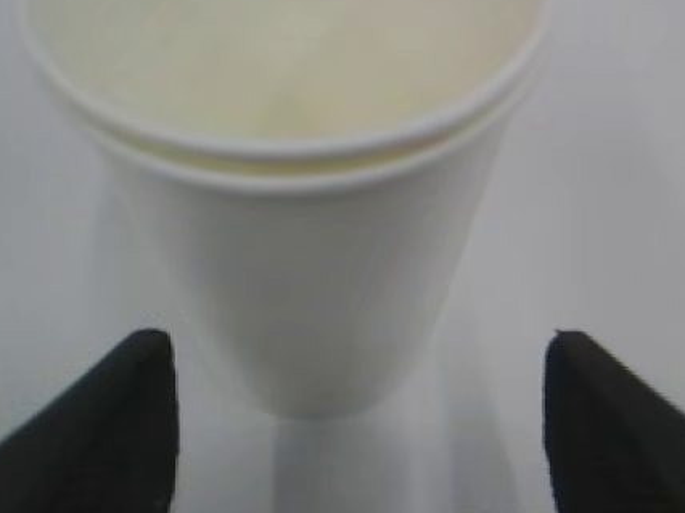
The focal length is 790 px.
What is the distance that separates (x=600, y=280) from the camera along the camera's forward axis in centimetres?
19.4

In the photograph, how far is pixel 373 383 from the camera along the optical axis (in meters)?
0.178

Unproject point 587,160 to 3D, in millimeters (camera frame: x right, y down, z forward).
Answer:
(68, -27, 217)

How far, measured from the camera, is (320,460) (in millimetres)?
169

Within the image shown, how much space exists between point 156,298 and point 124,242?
2.0cm

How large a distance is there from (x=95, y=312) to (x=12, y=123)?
0.074 meters

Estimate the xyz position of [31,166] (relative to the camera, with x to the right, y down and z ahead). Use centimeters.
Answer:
(-8.6, -2.5, 21.8)

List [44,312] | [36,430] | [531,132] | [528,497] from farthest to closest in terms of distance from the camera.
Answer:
[531,132] → [44,312] → [528,497] → [36,430]

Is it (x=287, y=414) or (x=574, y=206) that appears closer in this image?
(x=287, y=414)

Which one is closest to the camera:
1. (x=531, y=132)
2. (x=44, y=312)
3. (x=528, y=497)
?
(x=528, y=497)

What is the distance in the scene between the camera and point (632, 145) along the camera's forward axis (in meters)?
0.220

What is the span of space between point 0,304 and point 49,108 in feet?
0.222

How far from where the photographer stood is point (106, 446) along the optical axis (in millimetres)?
94

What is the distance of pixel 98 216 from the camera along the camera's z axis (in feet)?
0.681

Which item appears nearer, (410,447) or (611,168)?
(410,447)

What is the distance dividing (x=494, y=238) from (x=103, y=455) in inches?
5.12

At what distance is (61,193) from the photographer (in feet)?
0.696

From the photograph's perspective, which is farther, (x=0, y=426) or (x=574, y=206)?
(x=574, y=206)

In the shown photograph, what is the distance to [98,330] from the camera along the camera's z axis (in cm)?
18.8

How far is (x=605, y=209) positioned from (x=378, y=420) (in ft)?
0.275

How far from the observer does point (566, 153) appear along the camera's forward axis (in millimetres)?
219

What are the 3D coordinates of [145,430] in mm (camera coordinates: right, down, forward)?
(-26, 23, 107)

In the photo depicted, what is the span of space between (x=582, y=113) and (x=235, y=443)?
0.444 ft
